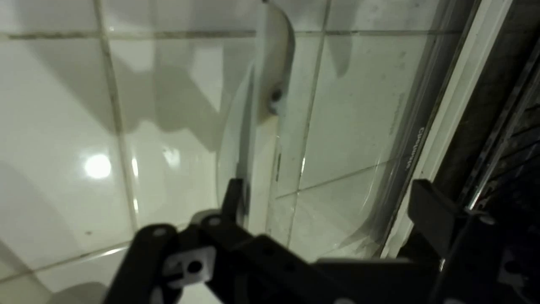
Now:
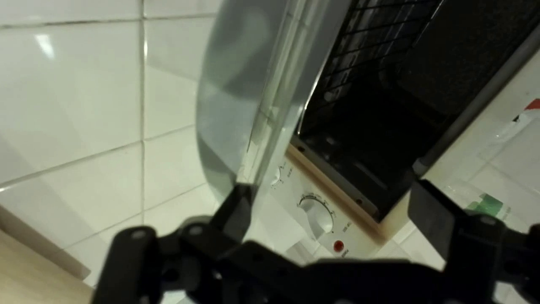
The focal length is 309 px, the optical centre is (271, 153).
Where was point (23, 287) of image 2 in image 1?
out of view
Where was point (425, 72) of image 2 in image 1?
out of view
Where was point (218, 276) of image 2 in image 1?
on the gripper
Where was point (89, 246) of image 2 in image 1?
out of view
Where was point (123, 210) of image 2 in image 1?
out of view
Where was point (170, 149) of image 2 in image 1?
hidden
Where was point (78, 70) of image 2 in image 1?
hidden
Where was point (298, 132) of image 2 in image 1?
hidden
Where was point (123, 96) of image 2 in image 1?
hidden
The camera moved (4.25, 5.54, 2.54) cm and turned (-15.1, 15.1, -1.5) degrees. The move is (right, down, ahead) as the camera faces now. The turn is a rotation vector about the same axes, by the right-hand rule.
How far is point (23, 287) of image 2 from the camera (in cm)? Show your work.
Match in image 1: out of view, so can't triangulate
Depth by eye ≈ 22.3 cm
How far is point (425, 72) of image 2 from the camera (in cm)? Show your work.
Match in image 1: out of view, so can't triangulate
Depth by eye ≈ 40.4 cm
